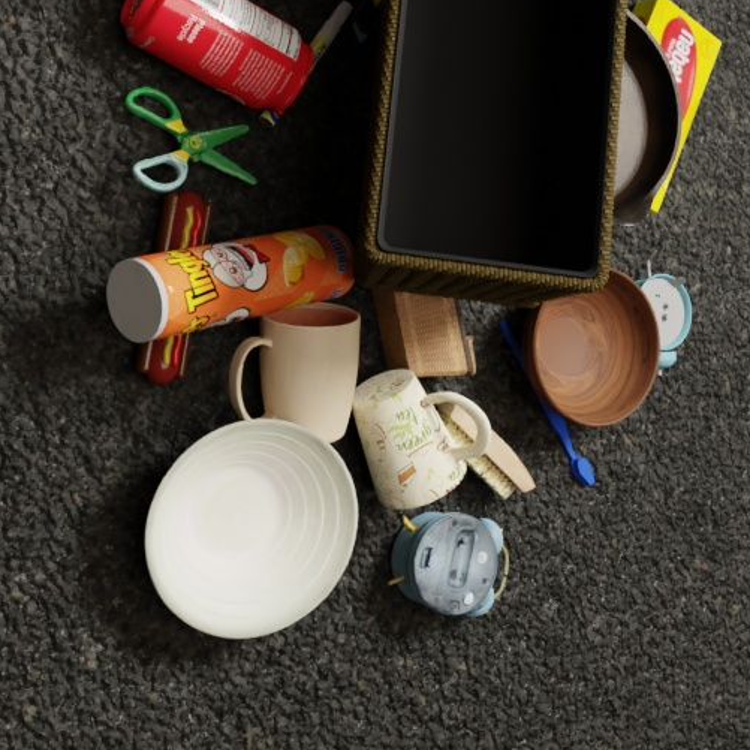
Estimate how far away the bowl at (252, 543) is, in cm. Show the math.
Edge pixels: (251, 418), (251, 638)
Physical size across the line of sight ≈ 17.6 cm
Size in the image = 638 − 418 = 220 px
Focal length ≈ 1370 px
Distance = focal length × physical size ÷ size in the image = 1370 × 17.6 ÷ 220 = 109.6 cm
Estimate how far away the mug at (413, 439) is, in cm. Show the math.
Edge pixels: (405, 369), (405, 511)
Physical size across the line of sight ≈ 12.0 cm
Size in the image = 511 − 369 = 142 px
Distance = focal length × physical size ÷ size in the image = 1370 × 12.0 ÷ 142 = 115.8 cm
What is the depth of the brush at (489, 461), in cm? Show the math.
Edge pixels: (438, 391), (523, 493)
Physical size across the line of sight ≈ 11.9 cm
Size in the image = √((523 − 438)² + (493 − 391)²) = 133 px
Distance = focal length × physical size ÷ size in the image = 1370 × 11.9 ÷ 133 = 122.6 cm
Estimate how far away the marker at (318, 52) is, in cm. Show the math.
Edge pixels: (350, 1), (265, 123)
Physical size across the line of sight ≈ 12.7 cm
Size in the image = √((350 − 265)² + (123 − 1)²) = 149 px
Distance = focal length × physical size ÷ size in the image = 1370 × 12.7 ÷ 149 = 116.8 cm
